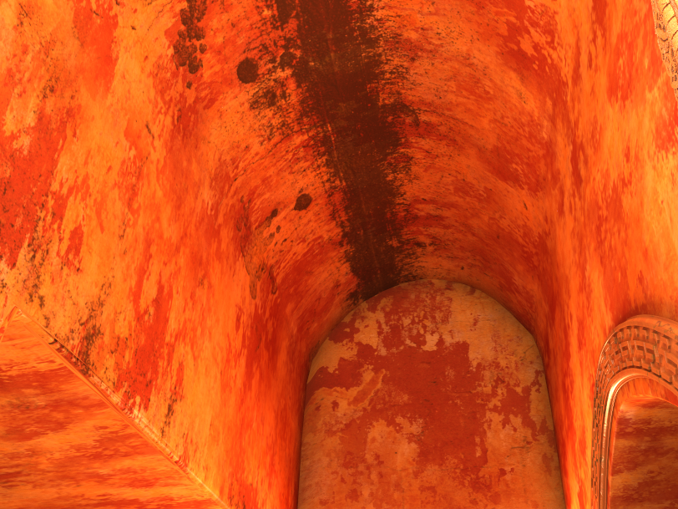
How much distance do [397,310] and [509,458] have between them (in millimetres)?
1753

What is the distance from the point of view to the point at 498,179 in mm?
5085

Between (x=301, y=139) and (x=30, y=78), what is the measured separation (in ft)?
7.84

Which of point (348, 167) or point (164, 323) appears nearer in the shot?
point (164, 323)

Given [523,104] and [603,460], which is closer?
[603,460]

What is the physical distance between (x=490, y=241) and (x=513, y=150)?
4.00ft

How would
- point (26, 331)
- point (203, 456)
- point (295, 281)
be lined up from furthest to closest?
point (295, 281) → point (203, 456) → point (26, 331)

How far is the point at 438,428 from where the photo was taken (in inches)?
226

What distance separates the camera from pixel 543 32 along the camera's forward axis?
3755 mm

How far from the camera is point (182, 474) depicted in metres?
3.69

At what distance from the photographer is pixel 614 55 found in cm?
268

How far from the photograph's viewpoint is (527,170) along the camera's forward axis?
4.67m

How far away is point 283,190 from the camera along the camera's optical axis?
5.13m

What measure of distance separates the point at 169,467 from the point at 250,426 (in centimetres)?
108

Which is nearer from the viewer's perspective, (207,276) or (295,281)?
(207,276)

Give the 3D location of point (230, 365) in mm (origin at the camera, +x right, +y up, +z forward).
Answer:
(-605, -654, 4411)

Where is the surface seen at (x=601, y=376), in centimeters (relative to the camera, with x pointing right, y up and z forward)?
(123, -57, 316)

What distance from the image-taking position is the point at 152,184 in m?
3.61

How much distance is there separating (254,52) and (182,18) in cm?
55

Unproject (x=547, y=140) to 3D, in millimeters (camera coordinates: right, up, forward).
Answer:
(1246, 706, 4253)

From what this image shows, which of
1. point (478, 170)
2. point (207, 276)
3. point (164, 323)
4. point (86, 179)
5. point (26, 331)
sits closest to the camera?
point (26, 331)

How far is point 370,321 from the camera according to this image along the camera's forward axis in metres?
6.51

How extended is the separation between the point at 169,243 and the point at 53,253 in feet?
3.26
